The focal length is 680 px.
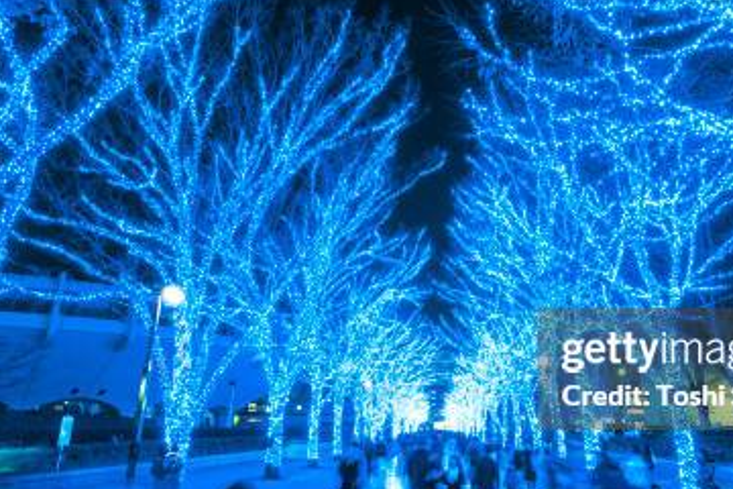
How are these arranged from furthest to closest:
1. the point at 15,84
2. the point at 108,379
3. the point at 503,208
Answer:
1. the point at 108,379
2. the point at 503,208
3. the point at 15,84

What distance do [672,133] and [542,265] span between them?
36.0ft

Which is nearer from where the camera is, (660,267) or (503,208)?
(503,208)

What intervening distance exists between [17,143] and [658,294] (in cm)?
1273

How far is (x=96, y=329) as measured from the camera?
43.6 meters

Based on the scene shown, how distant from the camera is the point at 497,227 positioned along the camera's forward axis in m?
23.7

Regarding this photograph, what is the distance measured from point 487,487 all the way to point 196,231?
10.3m

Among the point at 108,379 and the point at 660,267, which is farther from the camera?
the point at 108,379

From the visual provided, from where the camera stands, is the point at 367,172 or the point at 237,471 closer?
the point at 367,172

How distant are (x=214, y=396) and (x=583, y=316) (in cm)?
4209

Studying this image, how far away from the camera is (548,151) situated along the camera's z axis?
1519 centimetres

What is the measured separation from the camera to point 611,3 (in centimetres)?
788

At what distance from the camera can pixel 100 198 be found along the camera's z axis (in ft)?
78.3

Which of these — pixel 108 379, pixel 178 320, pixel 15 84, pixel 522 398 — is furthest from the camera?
pixel 108 379

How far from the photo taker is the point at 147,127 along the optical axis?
15.2m

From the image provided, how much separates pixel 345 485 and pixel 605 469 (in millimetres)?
6583

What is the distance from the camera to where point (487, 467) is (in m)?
15.7

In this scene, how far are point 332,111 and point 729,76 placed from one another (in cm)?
830

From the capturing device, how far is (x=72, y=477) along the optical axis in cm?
2035

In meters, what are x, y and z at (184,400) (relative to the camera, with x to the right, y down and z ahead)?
(-4.43, 3.82, 17.36)

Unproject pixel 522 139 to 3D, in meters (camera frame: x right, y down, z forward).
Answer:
(3.21, -2.15, 13.72)

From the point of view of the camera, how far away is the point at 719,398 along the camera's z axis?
133 feet

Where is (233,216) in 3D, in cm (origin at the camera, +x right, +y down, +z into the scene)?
(-320, -68, 1698)
